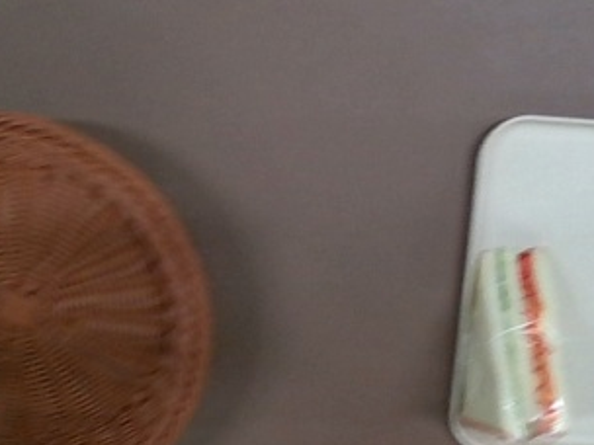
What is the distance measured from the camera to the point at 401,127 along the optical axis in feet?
1.822

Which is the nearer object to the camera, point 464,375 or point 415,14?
point 415,14

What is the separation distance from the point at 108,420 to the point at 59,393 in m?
0.044

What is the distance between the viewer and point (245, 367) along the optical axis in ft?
1.935

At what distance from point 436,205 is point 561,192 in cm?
9.3

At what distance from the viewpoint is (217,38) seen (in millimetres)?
547

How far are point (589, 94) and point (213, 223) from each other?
290 mm

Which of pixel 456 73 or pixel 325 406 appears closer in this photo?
pixel 456 73

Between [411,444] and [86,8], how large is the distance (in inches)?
16.12

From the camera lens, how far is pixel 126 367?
577mm

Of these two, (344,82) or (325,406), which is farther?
(325,406)

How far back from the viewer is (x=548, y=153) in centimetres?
55.4

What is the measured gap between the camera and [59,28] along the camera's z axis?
0.548 m

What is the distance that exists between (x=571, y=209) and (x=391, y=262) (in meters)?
0.140

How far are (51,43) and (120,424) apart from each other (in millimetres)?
284

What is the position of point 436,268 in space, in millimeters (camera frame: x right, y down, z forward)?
(107, 35, 573)

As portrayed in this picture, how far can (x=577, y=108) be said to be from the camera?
1.802ft

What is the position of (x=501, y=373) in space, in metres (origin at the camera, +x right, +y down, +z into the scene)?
(0.157, 0.116, 0.571)

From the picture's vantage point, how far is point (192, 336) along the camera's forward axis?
0.536m

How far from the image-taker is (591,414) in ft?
1.932

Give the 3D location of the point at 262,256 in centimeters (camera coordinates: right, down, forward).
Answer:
(-2.5, 2.6, 57.4)
